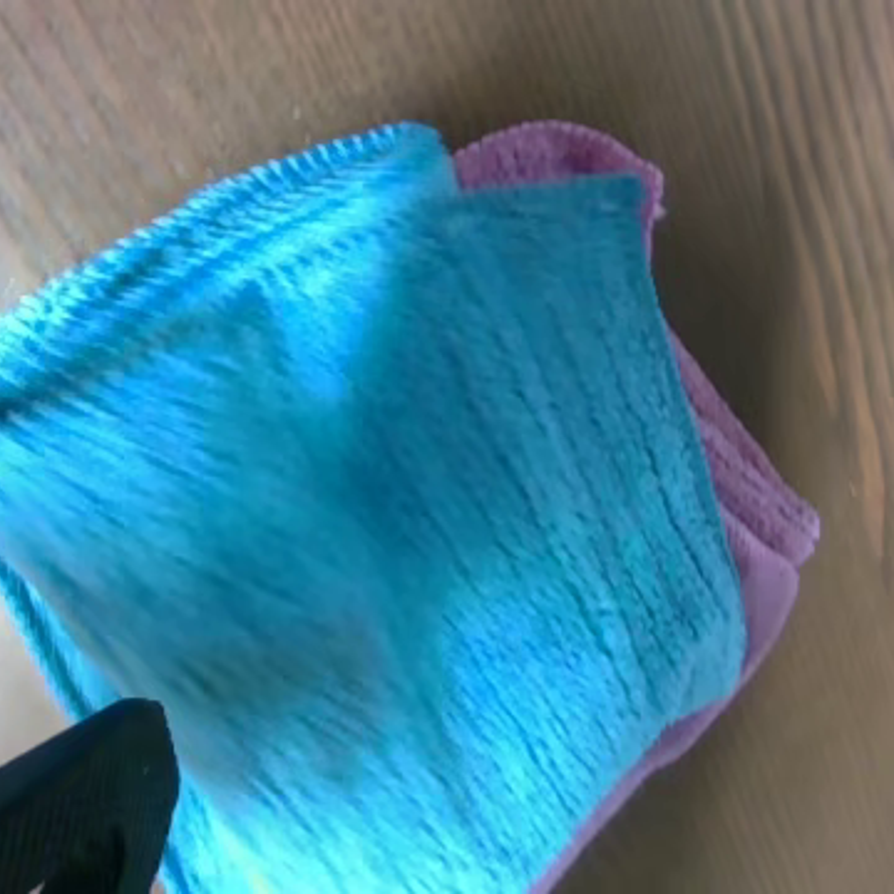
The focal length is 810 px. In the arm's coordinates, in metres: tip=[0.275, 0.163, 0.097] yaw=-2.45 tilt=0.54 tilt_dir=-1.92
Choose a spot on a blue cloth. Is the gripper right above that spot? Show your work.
Blue cloth: pixel (309, 445)
Going straight down, the gripper lands at: (378, 583)
Offset right in the picture ≈ -0.010 m
Offset up in the picture ≈ 0.025 m
Picture right, in the arm's axes = (cos(yaw), sin(yaw)) = (cos(-2.45), sin(-2.45)) = (-0.770, -0.638)
Picture up, in the arm's axes = (-sin(yaw), cos(yaw)) = (0.638, -0.770)
Move = offset right × picture right + offset up × picture up = -0.010 × (-0.770, -0.638) + 0.025 × (0.638, -0.770) = (0.024, -0.013) m
New position = tip + move = (0.275, 0.163) + (0.024, -0.013) = (0.299, 0.150) m
Length of the move = √(0.024² + (-0.013)²) = 0.027 m
Lined up (within 0.02 m)? 0.027 ≥ 0.02, so no
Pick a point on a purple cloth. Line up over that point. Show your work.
Purple cloth: pixel (547, 150)
Going straight down, the gripper lands at: (378, 583)
Offset right in the picture ≈ 0.042 m
Offset up in the picture ≈ 0.078 m
Picture right, in the arm's axes = (cos(yaw), sin(yaw)) = (cos(-2.45), sin(-2.45)) = (-0.770, -0.638)
Picture up, in the arm's axes = (-sin(yaw), cos(yaw)) = (0.638, -0.770)
Move = offset right × picture right + offset up × picture up = 0.042 × (-0.770, -0.638) + 0.078 × (0.638, -0.770) = (0.017, -0.087) m
New position = tip + move = (0.275, 0.163) + (0.017, -0.087) = (0.292, 0.076) m
Length of the move = √(0.017² + (-0.087)²) = 0.089 m
Lined up before moving (within 0.02 m)? 0.089 ≥ 0.02, so no
